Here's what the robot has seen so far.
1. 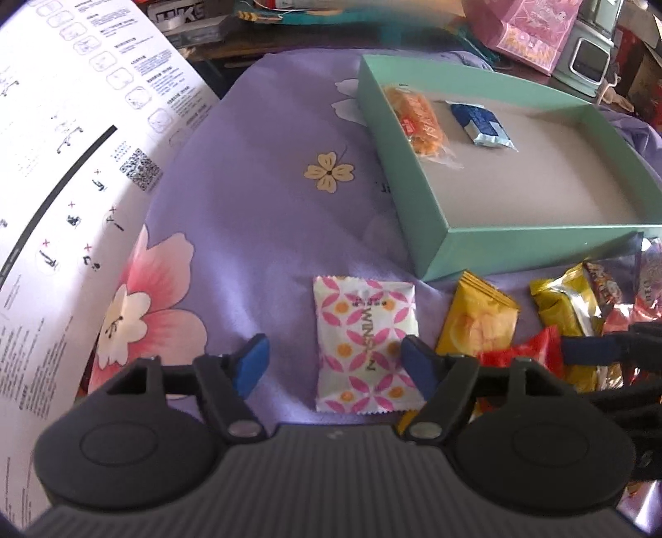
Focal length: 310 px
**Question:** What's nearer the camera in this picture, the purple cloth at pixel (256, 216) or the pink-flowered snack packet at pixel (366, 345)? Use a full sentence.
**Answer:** Between the purple cloth at pixel (256, 216) and the pink-flowered snack packet at pixel (366, 345), the lens is nearest to the pink-flowered snack packet.

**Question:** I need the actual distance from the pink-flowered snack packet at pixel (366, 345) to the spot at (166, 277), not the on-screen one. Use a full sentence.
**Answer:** The distance of the pink-flowered snack packet at pixel (366, 345) from the spot at (166, 277) is about 6 inches.

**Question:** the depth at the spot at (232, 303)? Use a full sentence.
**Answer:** The picture puts the spot at (232, 303) at a depth of 7 inches.

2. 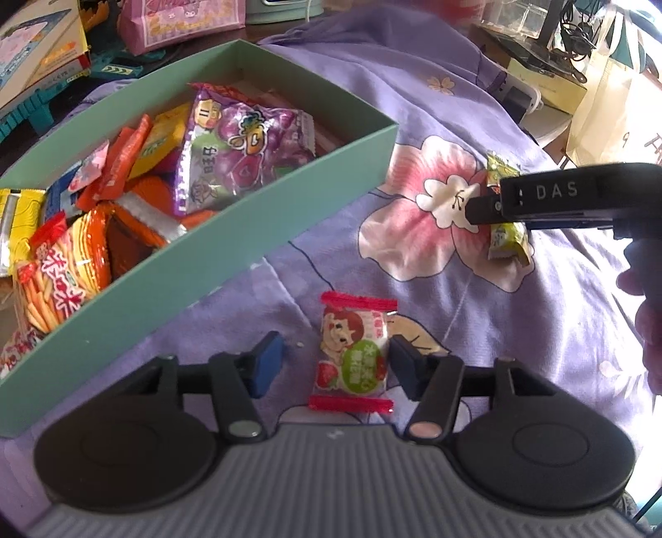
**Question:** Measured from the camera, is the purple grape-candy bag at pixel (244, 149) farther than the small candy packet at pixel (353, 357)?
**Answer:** yes

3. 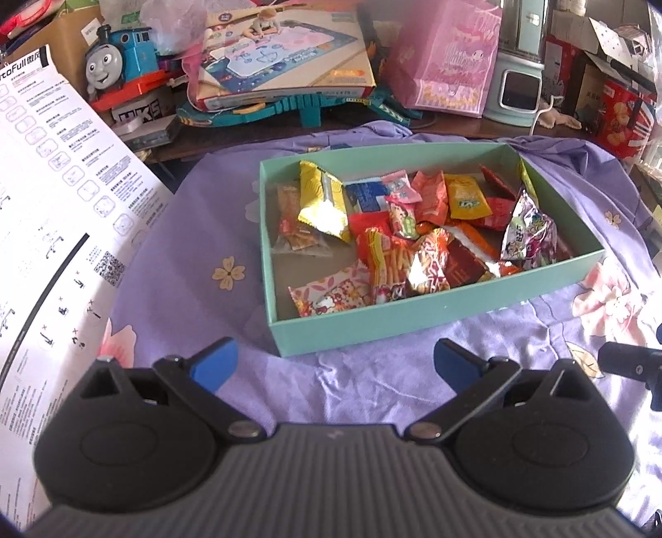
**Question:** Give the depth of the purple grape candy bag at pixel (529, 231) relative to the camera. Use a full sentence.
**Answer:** The depth of the purple grape candy bag at pixel (529, 231) is 12 inches.

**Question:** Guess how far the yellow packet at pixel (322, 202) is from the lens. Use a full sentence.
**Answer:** The z-distance from the camera to the yellow packet at pixel (322, 202) is 13 inches.

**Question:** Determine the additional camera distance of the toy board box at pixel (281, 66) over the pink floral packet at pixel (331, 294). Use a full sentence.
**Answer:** Subtracting the depth of the pink floral packet at pixel (331, 294) from that of the toy board box at pixel (281, 66) gives 7 inches.

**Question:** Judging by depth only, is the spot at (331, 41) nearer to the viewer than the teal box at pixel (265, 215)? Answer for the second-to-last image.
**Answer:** no

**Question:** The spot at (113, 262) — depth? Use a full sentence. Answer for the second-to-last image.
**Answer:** Looking through the camera, the spot at (113, 262) is about 7 inches away.

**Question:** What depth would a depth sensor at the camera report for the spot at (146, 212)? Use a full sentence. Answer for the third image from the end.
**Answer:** The spot at (146, 212) sits 12 inches from the camera.

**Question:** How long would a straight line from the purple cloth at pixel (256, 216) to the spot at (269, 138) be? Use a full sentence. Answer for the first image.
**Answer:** Taking depth into account, the purple cloth at pixel (256, 216) and the spot at (269, 138) are 4 inches apart.

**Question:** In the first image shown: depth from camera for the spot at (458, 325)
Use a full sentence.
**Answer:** The camera is separated from the spot at (458, 325) by 7 inches.

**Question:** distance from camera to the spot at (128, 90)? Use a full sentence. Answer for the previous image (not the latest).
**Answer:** From the lens, the spot at (128, 90) is about 9 inches away.

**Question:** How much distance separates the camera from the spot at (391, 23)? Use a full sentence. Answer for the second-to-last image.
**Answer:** Seen from the camera, the spot at (391, 23) lies at a depth of 15 inches.

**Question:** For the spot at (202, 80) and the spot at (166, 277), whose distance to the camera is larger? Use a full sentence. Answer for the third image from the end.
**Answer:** For the spot at (202, 80) versus the spot at (166, 277), the deeper object is the spot at (202, 80).

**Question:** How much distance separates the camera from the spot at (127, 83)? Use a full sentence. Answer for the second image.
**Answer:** Along the camera's viewing axis, the spot at (127, 83) is 12 inches out.

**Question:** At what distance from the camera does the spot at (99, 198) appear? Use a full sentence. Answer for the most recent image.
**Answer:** The scene depth at the spot at (99, 198) is 15 inches.

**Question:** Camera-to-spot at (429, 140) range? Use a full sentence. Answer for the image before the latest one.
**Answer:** From where the picture was taken, the spot at (429, 140) is about 11 inches away.

